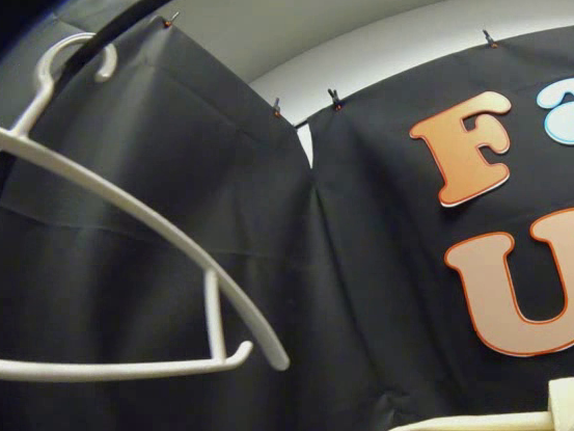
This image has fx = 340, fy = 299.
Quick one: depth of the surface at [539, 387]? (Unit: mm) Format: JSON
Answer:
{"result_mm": 439}
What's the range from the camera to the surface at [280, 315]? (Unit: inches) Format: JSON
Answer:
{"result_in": 25.5}
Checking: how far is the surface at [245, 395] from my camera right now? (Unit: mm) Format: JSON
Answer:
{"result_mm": 476}
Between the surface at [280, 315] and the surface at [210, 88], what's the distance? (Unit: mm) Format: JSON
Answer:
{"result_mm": 632}
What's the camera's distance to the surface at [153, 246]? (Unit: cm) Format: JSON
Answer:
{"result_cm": 50.9}
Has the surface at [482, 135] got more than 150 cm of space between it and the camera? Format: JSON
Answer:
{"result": false}
